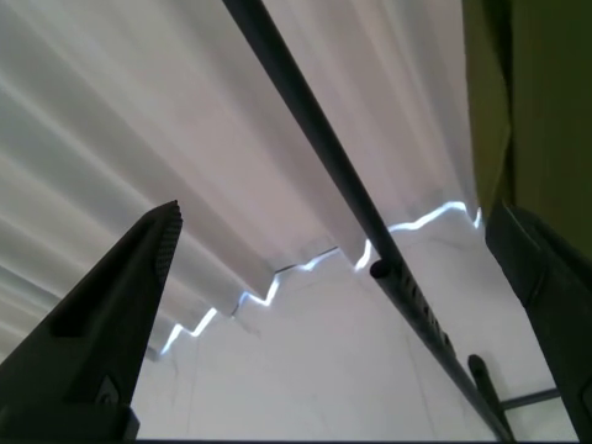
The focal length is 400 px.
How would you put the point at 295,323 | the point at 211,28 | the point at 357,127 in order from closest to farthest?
the point at 211,28
the point at 357,127
the point at 295,323

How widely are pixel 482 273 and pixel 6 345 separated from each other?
1.768m

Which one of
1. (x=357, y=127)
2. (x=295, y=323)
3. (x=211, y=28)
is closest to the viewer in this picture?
(x=211, y=28)

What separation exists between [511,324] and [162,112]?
1.050 m

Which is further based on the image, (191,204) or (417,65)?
(191,204)

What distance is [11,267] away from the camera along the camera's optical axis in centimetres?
125.7

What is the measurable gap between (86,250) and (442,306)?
43.88 inches

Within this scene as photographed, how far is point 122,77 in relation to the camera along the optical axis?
37.77 inches

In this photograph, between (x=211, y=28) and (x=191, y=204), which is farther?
(x=191, y=204)

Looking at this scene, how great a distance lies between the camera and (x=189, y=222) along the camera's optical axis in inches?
49.78

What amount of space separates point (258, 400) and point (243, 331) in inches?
11.04

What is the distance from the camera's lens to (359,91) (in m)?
1.054

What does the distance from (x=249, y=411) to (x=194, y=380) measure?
11.49 inches

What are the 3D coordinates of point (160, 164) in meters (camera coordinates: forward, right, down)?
(1.149, -0.386, -0.164)

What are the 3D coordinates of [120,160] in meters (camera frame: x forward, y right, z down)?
(1.100, -0.482, -0.168)

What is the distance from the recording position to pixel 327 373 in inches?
46.96

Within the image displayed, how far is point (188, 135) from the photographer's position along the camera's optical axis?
1087 millimetres

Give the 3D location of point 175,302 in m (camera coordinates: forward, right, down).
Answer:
(1.515, -0.453, 0.306)

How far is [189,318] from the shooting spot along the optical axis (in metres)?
1.572

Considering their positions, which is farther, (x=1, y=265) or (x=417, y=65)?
(x=1, y=265)

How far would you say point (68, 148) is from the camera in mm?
1052

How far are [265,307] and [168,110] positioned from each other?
78.6 centimetres

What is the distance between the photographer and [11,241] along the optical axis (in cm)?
122.0
